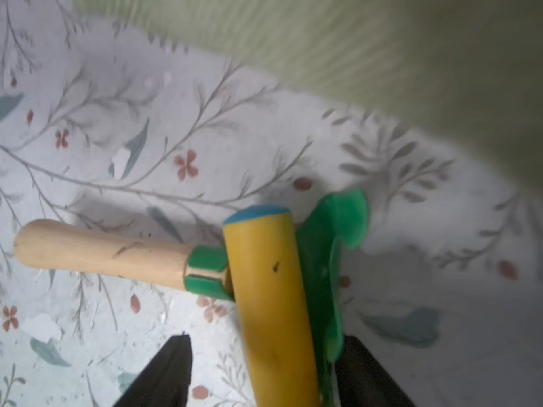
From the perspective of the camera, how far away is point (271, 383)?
87 millimetres

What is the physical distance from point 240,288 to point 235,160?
59 millimetres

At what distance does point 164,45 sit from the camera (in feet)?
0.463

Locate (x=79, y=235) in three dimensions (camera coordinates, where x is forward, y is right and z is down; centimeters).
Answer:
(12.4, -9.3, 1.4)

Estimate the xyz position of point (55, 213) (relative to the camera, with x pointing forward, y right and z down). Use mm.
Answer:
(151, -128, 6)

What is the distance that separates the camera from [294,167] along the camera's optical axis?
0.388ft

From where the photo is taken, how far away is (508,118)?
0.099 metres

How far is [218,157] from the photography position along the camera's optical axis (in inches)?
5.03

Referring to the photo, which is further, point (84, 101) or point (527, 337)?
point (84, 101)

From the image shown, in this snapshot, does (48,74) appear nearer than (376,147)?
No

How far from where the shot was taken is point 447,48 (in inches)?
4.05

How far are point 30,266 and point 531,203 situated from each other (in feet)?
0.728

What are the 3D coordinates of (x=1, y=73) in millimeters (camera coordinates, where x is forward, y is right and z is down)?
(174, -185, -83)

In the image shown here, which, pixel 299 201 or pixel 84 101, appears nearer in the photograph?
pixel 299 201

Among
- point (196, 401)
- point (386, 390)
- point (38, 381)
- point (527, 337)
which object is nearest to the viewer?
point (386, 390)

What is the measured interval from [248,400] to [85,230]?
0.106 metres

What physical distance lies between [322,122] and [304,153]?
15 millimetres

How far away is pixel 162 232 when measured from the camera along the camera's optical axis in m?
0.132

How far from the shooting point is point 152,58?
0.468 ft

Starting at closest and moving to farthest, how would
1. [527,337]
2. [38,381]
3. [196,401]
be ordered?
1. [527,337]
2. [196,401]
3. [38,381]

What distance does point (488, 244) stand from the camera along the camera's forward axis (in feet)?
0.319

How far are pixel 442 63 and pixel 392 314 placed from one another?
0.092m

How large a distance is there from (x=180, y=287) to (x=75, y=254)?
56mm
